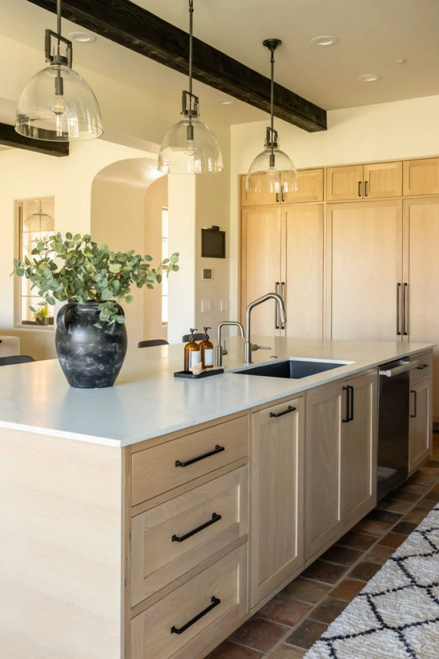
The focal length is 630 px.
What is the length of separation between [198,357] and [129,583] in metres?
1.26

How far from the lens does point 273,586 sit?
226 cm

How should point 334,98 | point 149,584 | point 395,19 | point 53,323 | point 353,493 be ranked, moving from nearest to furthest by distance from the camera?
point 149,584 → point 353,493 → point 395,19 → point 334,98 → point 53,323

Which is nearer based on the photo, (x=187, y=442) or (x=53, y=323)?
(x=187, y=442)

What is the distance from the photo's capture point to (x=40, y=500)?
1.68 metres

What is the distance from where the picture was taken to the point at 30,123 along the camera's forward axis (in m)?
2.33

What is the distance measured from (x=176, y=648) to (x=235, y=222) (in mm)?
4851

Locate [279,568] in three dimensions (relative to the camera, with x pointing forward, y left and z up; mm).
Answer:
(2295, -220, -875)

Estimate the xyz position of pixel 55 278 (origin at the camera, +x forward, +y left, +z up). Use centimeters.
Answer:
(220, 58, 18)

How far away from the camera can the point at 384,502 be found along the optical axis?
11.8 feet

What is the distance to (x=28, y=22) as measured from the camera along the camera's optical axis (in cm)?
360

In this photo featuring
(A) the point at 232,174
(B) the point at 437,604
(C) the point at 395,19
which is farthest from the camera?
(A) the point at 232,174

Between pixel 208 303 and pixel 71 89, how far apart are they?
3.78m

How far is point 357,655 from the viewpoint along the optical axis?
2.01 m

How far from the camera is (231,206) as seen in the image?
6191 millimetres

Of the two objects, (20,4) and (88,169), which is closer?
(20,4)

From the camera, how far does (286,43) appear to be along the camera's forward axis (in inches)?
158

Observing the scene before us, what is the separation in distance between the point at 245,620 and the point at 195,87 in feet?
13.0

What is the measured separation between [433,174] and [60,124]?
381 centimetres

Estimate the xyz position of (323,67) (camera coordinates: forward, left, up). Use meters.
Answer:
(4.45, -0.74, 1.86)

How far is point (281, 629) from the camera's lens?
220 centimetres

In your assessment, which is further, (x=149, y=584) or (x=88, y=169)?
(x=88, y=169)

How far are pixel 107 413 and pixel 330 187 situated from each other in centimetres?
434
